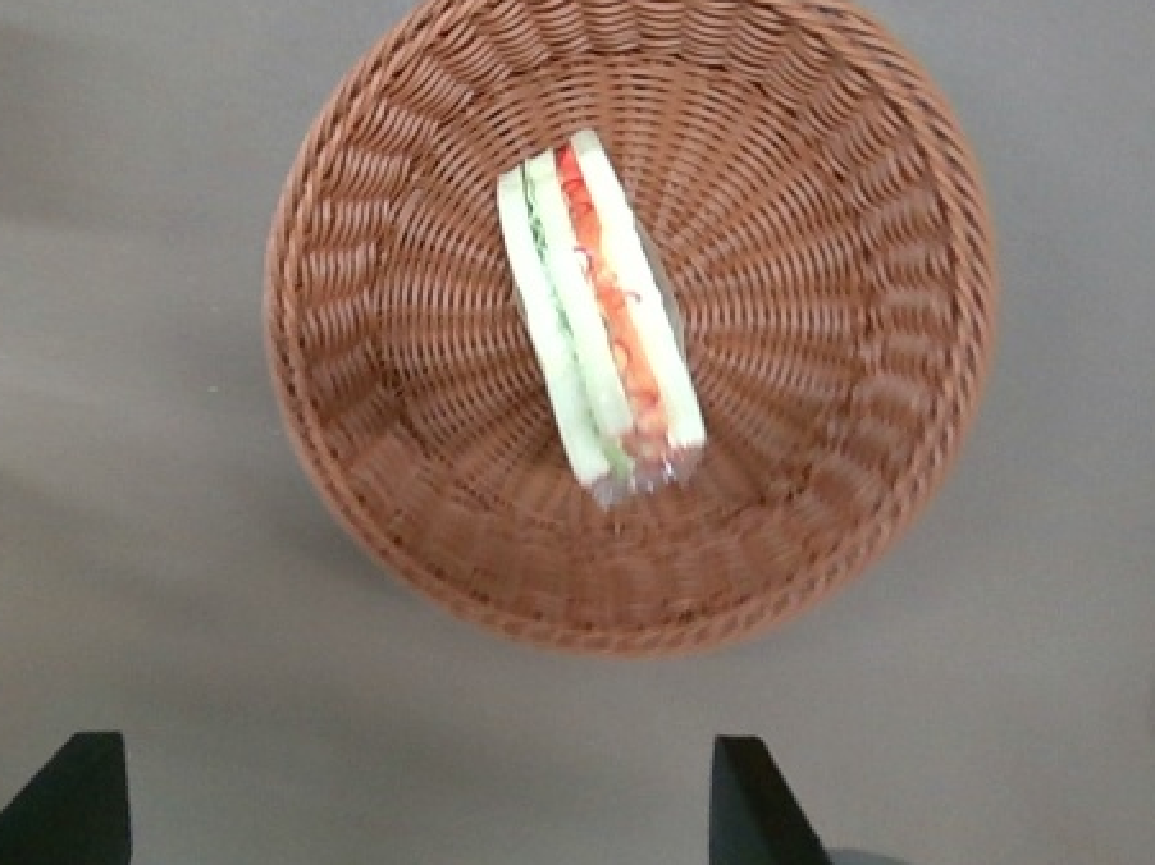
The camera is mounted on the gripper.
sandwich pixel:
x=600, y=318
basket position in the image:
x=367, y=444
